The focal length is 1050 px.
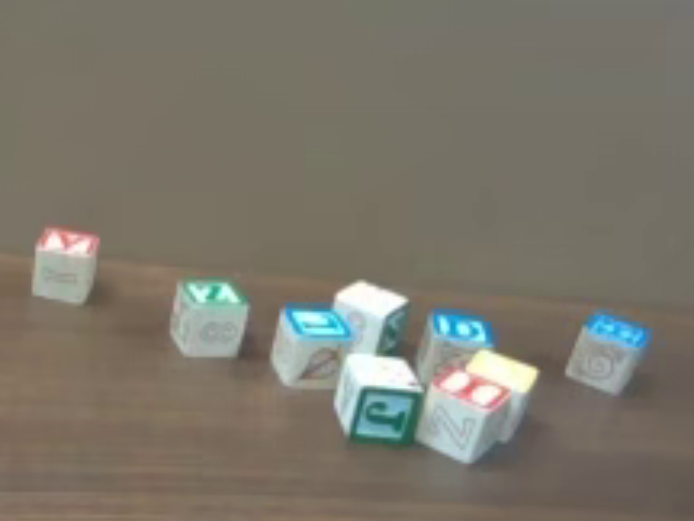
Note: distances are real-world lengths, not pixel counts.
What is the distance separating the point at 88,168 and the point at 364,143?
0.163m

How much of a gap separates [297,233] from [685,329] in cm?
24.9

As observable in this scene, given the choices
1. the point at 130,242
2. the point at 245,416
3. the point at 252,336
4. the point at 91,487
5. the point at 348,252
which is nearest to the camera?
the point at 91,487

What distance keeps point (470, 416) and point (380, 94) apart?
22.1 centimetres

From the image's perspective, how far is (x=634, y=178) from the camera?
69.8 centimetres

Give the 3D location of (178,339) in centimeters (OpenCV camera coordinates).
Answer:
(-8.7, 4.0, 53.0)

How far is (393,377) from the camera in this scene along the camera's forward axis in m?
0.486

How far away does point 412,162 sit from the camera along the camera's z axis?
653 mm

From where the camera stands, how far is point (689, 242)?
0.728 metres

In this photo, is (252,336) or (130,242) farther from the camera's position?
(130,242)

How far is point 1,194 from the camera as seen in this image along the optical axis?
58.8 cm

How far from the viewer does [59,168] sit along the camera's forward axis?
59.3 cm

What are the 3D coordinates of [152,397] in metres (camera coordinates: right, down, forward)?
(-0.090, 0.063, 0.478)

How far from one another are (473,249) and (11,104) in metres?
0.298

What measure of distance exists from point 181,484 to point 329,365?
0.407 feet

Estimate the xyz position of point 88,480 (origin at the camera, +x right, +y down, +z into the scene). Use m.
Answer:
(-0.104, 0.089, 0.406)

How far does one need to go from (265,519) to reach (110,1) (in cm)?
30.3

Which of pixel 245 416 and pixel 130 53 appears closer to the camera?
pixel 245 416

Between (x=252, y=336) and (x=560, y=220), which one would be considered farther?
(x=560, y=220)

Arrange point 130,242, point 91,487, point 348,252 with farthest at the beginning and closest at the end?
1. point 348,252
2. point 130,242
3. point 91,487

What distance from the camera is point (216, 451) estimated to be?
17.71 inches

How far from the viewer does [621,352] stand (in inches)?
23.33

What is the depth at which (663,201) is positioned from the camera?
71.0cm
